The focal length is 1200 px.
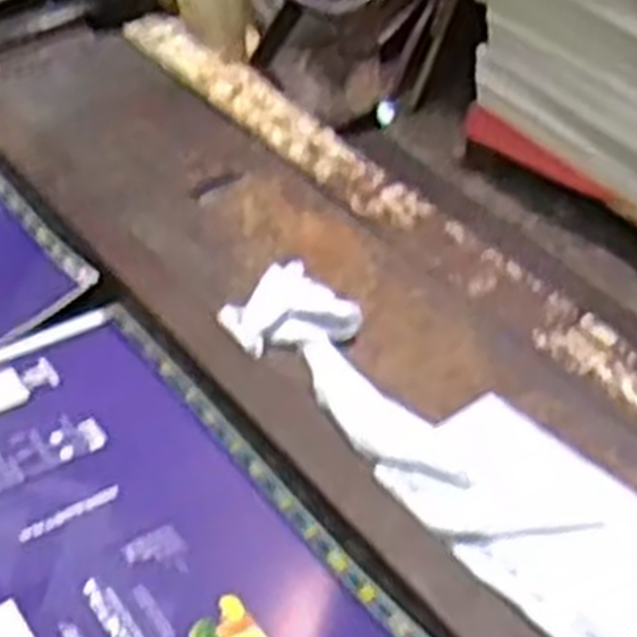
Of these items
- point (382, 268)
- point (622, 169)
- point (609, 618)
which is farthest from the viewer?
point (622, 169)

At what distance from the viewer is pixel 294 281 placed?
92.8 cm

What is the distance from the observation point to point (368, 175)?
1.07 m

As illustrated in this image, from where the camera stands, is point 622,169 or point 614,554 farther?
point 622,169

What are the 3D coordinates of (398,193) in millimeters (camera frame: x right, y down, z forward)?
(69, -108, 1057)

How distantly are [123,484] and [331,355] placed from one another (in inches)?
7.32

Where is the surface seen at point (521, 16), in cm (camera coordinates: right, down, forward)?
(37.3, -55.5, 228.5)

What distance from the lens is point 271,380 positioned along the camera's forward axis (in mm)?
847

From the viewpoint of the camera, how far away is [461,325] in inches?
36.04

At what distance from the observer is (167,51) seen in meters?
1.29

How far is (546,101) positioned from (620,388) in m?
1.54

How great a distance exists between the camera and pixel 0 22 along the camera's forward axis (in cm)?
138.9

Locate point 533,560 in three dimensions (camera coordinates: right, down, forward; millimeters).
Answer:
(130, 147, 725)

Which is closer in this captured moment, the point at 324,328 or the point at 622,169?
the point at 324,328

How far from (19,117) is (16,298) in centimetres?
27.2

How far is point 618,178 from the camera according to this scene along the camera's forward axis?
7.202 ft

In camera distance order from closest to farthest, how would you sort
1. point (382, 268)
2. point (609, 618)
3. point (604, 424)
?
1. point (609, 618)
2. point (604, 424)
3. point (382, 268)

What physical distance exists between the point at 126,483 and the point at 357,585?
17.6 centimetres

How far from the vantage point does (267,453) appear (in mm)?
802

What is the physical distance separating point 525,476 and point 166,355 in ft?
0.94

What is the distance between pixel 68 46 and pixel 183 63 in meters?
0.15

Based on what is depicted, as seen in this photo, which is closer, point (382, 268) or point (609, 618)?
point (609, 618)

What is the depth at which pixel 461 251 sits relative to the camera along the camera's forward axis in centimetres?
98.5
